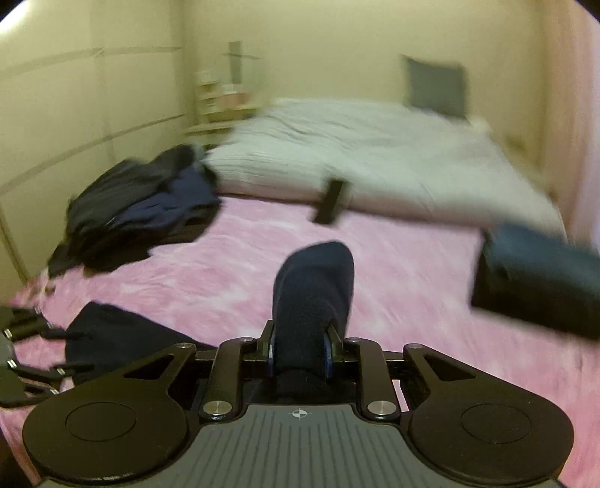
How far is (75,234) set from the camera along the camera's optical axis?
0.575m

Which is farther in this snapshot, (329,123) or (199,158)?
(329,123)

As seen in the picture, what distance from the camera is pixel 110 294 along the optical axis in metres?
0.527

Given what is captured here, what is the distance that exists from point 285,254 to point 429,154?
2.829 ft

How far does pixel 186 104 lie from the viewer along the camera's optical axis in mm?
2131

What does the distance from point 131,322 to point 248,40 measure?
236.7 cm

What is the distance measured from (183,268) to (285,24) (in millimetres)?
2145

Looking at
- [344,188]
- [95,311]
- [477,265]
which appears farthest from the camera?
[344,188]

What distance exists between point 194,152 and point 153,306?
645 mm

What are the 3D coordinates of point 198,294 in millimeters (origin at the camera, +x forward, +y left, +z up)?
(539, 198, -70)

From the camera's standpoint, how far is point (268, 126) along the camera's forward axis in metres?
1.425

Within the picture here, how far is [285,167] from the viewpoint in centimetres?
88.5

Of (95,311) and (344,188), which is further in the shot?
(344,188)

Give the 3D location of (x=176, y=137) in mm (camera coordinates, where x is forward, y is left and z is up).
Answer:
(2145, 1066, 1080)

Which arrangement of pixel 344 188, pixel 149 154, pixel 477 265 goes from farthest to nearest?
pixel 149 154
pixel 344 188
pixel 477 265

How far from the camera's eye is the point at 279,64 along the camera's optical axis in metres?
1.838

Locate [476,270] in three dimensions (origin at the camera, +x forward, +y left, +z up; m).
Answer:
(0.561, -0.423, -0.026)

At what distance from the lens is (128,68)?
55.49 inches

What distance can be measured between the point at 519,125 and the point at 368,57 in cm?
128.5

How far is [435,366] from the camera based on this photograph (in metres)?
0.076

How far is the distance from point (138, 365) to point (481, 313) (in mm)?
585

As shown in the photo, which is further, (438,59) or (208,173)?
(438,59)

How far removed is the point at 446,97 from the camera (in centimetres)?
152.5
